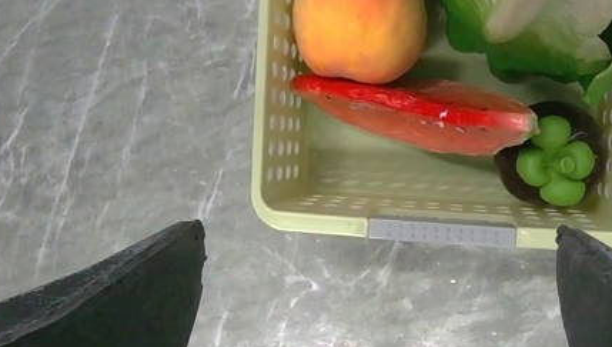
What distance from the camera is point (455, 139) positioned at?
346mm

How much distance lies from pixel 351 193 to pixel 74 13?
0.234 metres

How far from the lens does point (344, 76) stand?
0.361 m

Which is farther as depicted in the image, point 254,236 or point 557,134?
point 254,236

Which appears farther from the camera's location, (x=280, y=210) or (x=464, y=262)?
(x=464, y=262)

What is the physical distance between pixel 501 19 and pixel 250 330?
0.905 ft

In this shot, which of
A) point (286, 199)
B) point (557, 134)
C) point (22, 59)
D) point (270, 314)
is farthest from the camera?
point (22, 59)

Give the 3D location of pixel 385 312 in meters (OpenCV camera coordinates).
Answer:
(0.055, 0.094, 0.416)

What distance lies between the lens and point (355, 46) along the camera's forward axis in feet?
1.109

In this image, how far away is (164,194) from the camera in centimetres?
45.0

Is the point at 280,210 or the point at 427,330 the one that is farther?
the point at 427,330

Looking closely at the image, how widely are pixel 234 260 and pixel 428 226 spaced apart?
0.166m

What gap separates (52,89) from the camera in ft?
1.529

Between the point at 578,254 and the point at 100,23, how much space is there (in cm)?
40.6

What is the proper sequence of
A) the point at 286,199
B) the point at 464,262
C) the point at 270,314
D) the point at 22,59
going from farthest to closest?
1. the point at 22,59
2. the point at 270,314
3. the point at 464,262
4. the point at 286,199

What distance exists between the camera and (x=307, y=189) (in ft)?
1.371

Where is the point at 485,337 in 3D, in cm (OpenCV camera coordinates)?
(12.1, 11.0, 40.1)

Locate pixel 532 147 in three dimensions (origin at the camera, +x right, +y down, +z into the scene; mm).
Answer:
(128, -14, 333)

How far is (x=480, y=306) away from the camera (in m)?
0.401

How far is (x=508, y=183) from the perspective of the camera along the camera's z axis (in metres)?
0.353

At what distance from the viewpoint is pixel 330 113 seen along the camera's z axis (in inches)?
15.43

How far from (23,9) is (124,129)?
0.113m

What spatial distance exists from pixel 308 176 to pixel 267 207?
0.082 metres
